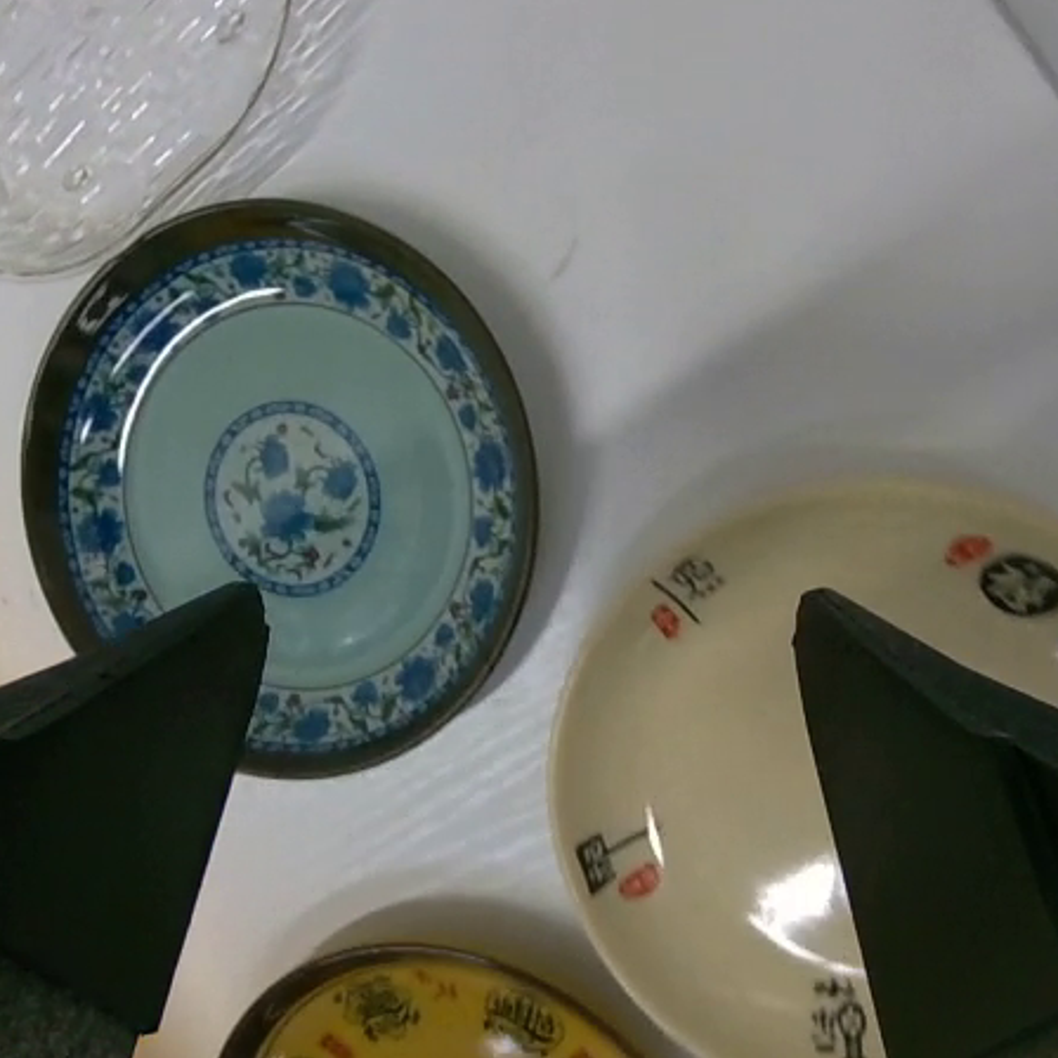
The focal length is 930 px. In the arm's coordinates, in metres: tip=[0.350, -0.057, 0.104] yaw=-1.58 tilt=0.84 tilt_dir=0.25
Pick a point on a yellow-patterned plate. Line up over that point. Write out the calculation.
Yellow-patterned plate: at (381, 1002)
Spot straight below the gripper: (639, 543)
Offset right in the picture ≈ -0.073 m
Offset up in the picture ≈ -0.132 m
Picture right, in the arm's axes = (cos(yaw), sin(yaw)) = (cos(-1.58), sin(-1.58)) = (-0.009, -1.000)
Picture up, in the arm's axes = (-sin(yaw), cos(yaw)) = (1.000, -0.009)
Move = offset right × picture right + offset up × picture up = -0.073 × (-0.009, -1.000) + (-0.132) × (1.000, -0.009) = (-0.131, 0.074) m
Target = tip + move = (0.350, -0.057) + (-0.131, 0.074) = (0.219, 0.017) m
Length of the move = √((-0.131)² + 0.074²) = 0.150 m
Already lined up (within 0.02 m)? 0.150 ≥ 0.02, so no
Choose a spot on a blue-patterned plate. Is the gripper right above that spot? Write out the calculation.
Blue-patterned plate: at (275, 402)
Spot straight below the gripper: (639, 543)
Offset right in the picture ≈ -0.101 m
Offset up in the picture ≈ 0.036 m
Picture right, in the arm's axes = (cos(yaw), sin(yaw)) = (cos(-1.58), sin(-1.58)) = (-0.009, -1.000)
Picture up, in the arm's axes = (-sin(yaw), cos(yaw)) = (1.000, -0.009)
Move = offset right × picture right + offset up × picture up = -0.101 × (-0.009, -1.000) + 0.036 × (1.000, -0.009) = (0.037, 0.101) m
Target = tip + move = (0.350, -0.057) + (0.037, 0.101) = (0.387, 0.044) m
Length of the move = √(0.037² + 0.101²) = 0.108 m
Lined up (within 0.02 m)? 0.108 ≥ 0.02, so no
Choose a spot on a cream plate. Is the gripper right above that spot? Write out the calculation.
Cream plate: at (690, 827)
Spot straight below the gripper: (639, 543)
Offset right in the picture ≈ 0.014 m
Offset up in the picture ≈ -0.072 m
Picture right, in the arm's axes = (cos(yaw), sin(yaw)) = (cos(-1.58), sin(-1.58)) = (-0.009, -1.000)
Picture up, in the arm's axes = (-sin(yaw), cos(yaw)) = (1.000, -0.009)
Move = offset right × picture right + offset up × picture up = 0.014 × (-0.009, -1.000) + (-0.072) × (1.000, -0.009) = (-0.072, -0.013) m
Target = tip + move = (0.350, -0.057) + (-0.072, -0.013) = (0.278, -0.070) m
Length of the move = √((-0.072)² + (-0.013)²) = 0.073 m
Lined up (within 0.02 m)? 0.073 ≥ 0.02, so no
